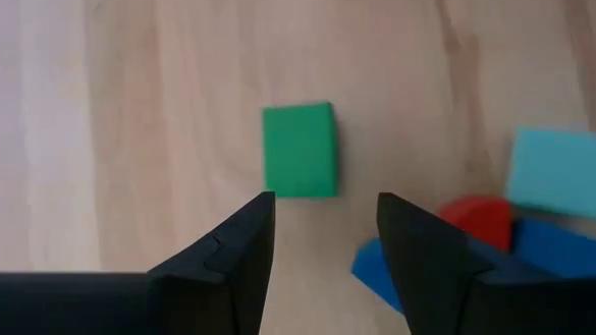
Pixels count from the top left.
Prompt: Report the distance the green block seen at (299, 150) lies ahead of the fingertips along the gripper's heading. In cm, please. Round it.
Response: 3cm

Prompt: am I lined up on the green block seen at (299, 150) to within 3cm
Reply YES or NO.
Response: YES

